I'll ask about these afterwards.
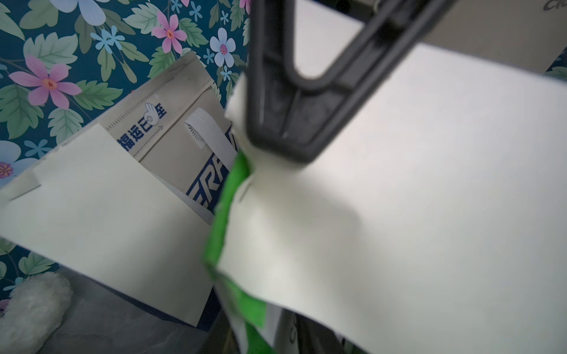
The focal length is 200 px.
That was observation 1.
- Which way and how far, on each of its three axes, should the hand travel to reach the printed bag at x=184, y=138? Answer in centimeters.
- 9.2 cm to the left, 3.0 cm up and 13.9 cm forward in the gripper frame.
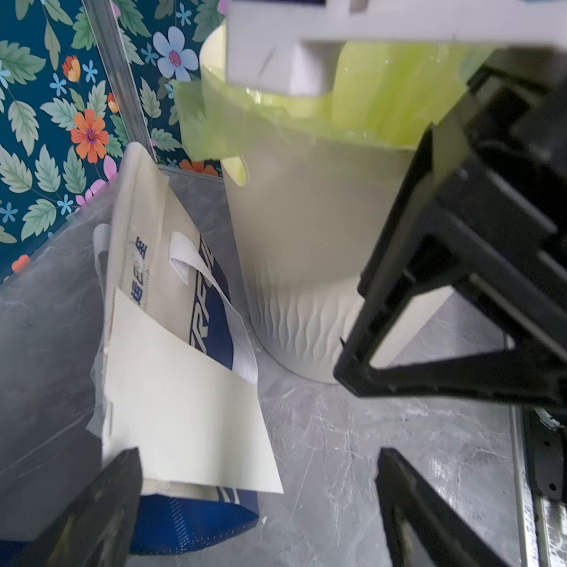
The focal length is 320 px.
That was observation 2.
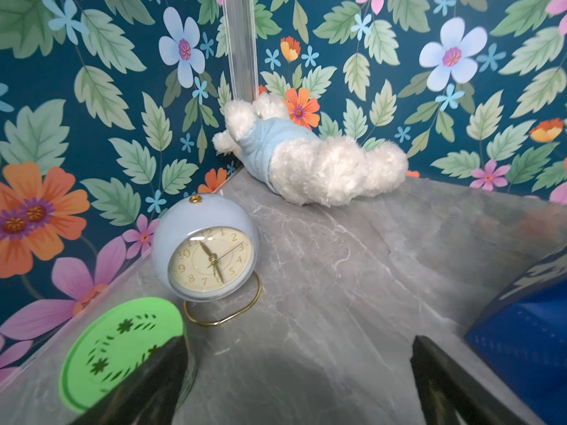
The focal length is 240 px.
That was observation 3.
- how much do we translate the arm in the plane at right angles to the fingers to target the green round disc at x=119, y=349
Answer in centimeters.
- Approximately 12.1 cm to the left and 5.6 cm down.
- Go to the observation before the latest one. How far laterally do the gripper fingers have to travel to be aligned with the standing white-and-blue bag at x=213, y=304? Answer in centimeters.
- Should be 4.2 cm to the left.
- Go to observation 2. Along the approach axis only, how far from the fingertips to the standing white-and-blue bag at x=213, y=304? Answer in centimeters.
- It's 16.7 cm.
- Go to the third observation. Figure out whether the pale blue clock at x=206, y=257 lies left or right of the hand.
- left
